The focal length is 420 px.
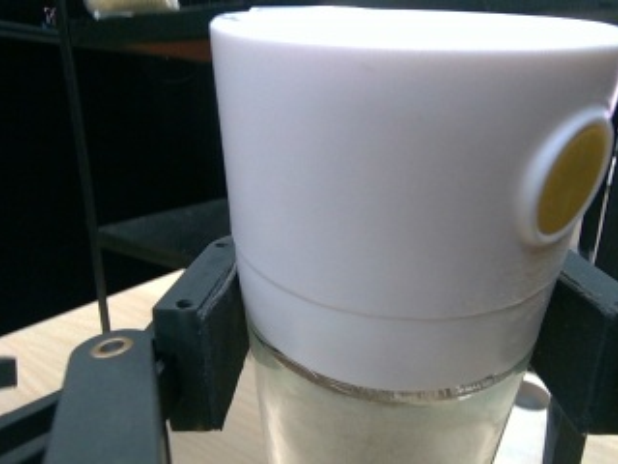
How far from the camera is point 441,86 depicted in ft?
0.142

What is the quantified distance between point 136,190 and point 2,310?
45.3cm

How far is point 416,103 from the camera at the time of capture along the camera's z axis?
4.4cm

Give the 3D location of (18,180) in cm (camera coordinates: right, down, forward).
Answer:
(-70.6, -12.5, 108.1)

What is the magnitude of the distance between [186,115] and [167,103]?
7.0cm

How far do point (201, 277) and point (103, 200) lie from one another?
1.288 m

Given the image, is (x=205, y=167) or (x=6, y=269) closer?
(x=6, y=269)

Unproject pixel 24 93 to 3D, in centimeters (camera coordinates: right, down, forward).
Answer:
(-68.2, -33.3, 106.5)

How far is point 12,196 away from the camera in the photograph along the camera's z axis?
1.076m

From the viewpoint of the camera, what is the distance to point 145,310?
50.0cm

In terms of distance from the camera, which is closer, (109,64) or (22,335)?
(22,335)

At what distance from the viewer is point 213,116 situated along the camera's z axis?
1488mm

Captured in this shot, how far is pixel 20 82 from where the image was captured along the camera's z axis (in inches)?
41.47

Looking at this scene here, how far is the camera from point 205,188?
5.042 ft

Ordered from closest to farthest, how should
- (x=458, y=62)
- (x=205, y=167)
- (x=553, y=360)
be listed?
(x=458, y=62) < (x=553, y=360) < (x=205, y=167)

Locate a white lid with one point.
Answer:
[418, 194]

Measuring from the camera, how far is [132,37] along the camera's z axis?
0.282m
